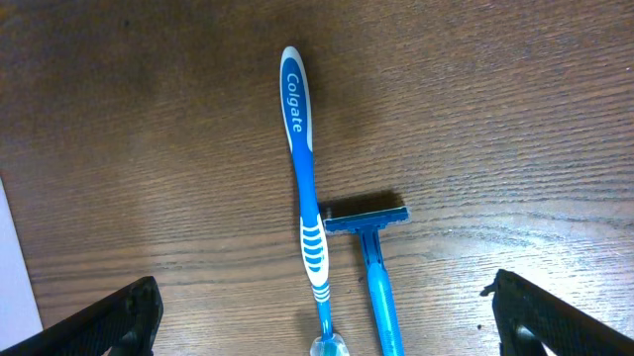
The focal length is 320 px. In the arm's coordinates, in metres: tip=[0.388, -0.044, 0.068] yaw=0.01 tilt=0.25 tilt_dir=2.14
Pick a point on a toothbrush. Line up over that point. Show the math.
Toothbrush: pixel (315, 250)
Spot straight below the gripper: (332, 219)
Error right in the image ≈ -0.008 m
Error up in the image ≈ -0.016 m
Image right, in the arm's axes = (cos(yaw), sin(yaw)) = (cos(0.01), sin(0.01)) = (1.000, 0.010)
Image up, in the arm's axes = (-sin(yaw), cos(yaw)) = (-0.010, 1.000)
Move = error right · image right + error up · image up = -0.008 · (1.000, 0.010) + (-0.016) · (-0.010, 1.000) = (-0.008, -0.016) m
Target = tip + move = (0.388, -0.044) + (-0.008, -0.016) = (0.380, -0.060) m
Length of the move = √((-0.008)² + (-0.016)²) = 0.018 m
Lined up before the move (within 0.02 m)? 0.018 < 0.02, so yes
